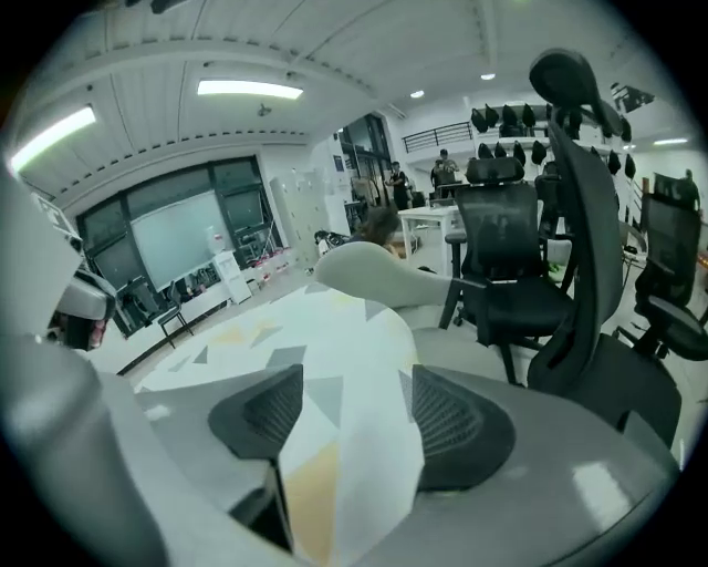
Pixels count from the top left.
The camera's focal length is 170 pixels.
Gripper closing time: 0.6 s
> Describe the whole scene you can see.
This is a wide fisheye view of a bright indoor space with white walls, a ribbed ceiling and strip lights. Several black mesh office chairs stand on the right, large dark windows and a whiteboard-like panel are on the left, and a few people are in the background. Two dark gripper fingers reach in from the bottom over a surface with a geometric pattern.
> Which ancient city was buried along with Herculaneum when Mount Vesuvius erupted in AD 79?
Pompeii was buried along with Herculaneum in that eruption.
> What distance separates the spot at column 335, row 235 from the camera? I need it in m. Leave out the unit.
2.58
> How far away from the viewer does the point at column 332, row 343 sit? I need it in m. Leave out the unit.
0.23
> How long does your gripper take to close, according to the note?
Your note gives a gripper closing time of 0.6 s.
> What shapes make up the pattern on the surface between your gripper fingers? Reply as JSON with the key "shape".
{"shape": "triangles and other angular shapes"}
